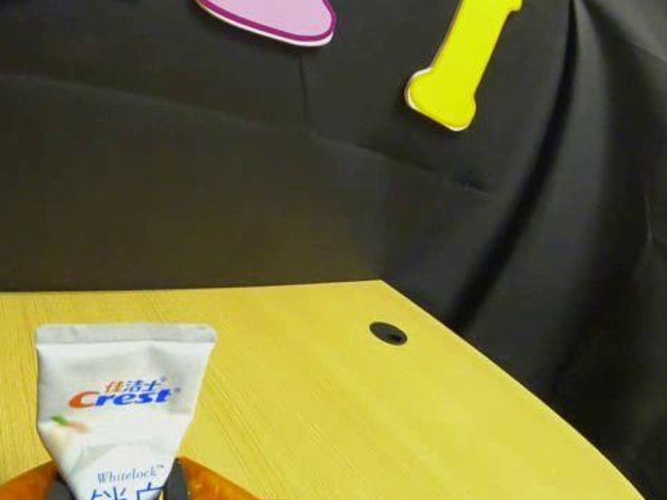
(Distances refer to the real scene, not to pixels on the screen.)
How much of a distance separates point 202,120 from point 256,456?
0.993 feet

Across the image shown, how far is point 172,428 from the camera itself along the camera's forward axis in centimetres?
11.3

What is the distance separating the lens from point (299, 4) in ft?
1.097

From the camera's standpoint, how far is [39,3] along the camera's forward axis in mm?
208

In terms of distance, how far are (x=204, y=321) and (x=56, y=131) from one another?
258 millimetres

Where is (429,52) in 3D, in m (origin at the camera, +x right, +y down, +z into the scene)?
(0.136, -0.247, 0.470)

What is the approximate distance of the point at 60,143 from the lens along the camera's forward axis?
282 mm

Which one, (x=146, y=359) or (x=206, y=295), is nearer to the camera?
(x=146, y=359)

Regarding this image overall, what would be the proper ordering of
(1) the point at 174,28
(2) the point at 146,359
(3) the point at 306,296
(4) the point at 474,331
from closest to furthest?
(2) the point at 146,359 < (1) the point at 174,28 < (3) the point at 306,296 < (4) the point at 474,331

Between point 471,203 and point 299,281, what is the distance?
33.3 centimetres

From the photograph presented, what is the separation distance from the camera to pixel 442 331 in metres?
0.666

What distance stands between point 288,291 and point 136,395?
46.8cm

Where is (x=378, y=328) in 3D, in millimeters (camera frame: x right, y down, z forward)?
(63, 113, 584)

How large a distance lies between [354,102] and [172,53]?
7.92 inches

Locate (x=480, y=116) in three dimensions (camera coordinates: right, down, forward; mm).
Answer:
(229, -206, 599)

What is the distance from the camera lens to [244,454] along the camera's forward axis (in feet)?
0.969

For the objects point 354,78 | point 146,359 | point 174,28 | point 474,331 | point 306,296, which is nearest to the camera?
point 146,359

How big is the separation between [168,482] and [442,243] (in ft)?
2.165

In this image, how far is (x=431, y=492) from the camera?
33.3 cm

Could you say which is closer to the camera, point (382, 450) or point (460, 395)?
point (382, 450)

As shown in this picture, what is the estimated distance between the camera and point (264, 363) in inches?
16.34

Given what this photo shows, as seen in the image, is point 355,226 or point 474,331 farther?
point 474,331

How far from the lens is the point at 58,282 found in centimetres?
36.1
